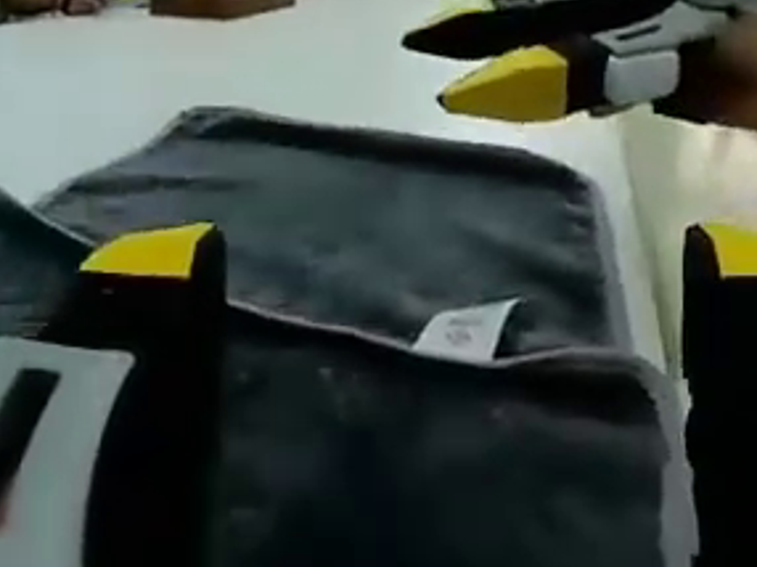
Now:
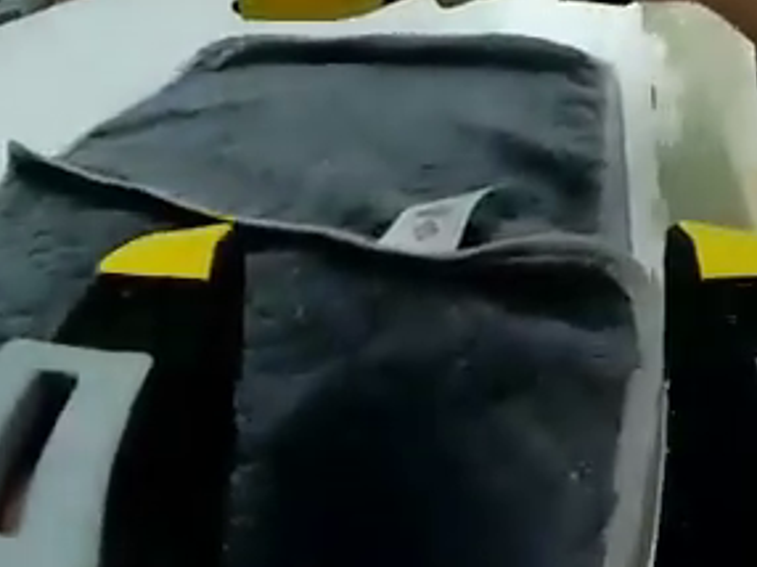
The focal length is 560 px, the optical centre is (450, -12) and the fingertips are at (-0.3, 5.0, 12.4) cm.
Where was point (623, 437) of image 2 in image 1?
[660, 516]
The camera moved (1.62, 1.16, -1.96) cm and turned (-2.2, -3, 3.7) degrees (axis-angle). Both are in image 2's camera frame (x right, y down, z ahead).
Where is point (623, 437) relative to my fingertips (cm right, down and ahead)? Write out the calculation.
Same point in image 1: (660, 516)
Lens distortion: too large to triangulate
Estimated depth ~ 13.3 cm
Right of the camera ~ 5.7 cm
Down from the camera ~ 14.7 cm
Offset = (right, down, depth) - fingertips = (5.7, 14.7, 13.3) - (-0.3, 5.0, 12.4) = (6.0, 9.7, 0.9) cm
Is that point where the fingertips would close? no
